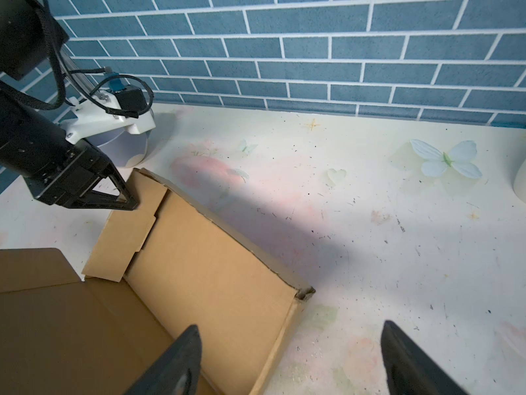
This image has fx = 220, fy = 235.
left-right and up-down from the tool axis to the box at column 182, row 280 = left: 14.1 cm and down: 13.1 cm
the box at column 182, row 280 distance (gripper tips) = 25.1 cm
